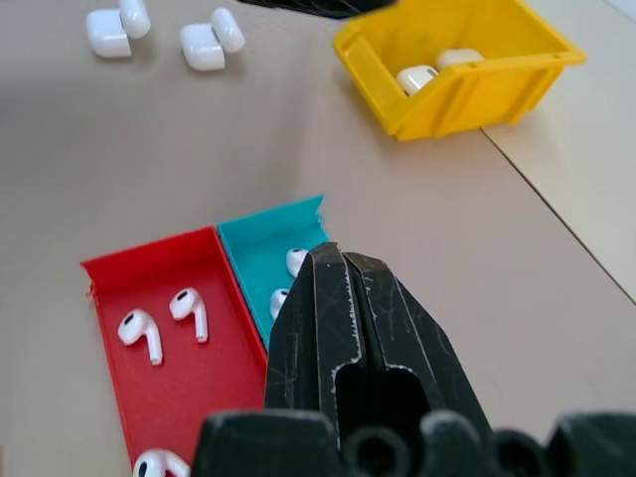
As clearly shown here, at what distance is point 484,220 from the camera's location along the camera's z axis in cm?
30.4

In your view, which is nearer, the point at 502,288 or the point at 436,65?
the point at 502,288

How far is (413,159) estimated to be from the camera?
32.7 centimetres

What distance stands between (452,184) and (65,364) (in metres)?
0.290

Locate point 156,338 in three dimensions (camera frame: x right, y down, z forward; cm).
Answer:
(-8.4, 5.4, 20.9)

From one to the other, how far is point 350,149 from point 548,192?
17.3 cm

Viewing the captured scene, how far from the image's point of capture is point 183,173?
0.926ft

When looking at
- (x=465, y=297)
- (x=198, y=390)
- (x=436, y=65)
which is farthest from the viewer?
(x=436, y=65)

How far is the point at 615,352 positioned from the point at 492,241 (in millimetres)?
104

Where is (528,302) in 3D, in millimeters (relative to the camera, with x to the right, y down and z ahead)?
(147, 44, 268)

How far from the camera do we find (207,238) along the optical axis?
229mm

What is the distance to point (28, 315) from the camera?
0.702 feet

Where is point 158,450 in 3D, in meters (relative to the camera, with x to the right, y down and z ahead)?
(-0.072, 0.099, 0.181)

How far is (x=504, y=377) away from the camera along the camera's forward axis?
0.236 metres

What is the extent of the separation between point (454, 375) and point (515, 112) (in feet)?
1.224

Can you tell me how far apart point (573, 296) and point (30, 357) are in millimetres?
341

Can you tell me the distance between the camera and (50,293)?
0.222 metres

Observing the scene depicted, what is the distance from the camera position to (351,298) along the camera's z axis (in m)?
0.069

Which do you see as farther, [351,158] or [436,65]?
[436,65]

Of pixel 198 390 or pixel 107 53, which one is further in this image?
pixel 107 53

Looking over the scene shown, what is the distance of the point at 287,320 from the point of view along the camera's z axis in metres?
0.068

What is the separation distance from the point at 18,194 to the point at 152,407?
16.9 cm

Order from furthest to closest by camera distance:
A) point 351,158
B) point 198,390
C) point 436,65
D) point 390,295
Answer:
point 436,65 → point 351,158 → point 198,390 → point 390,295
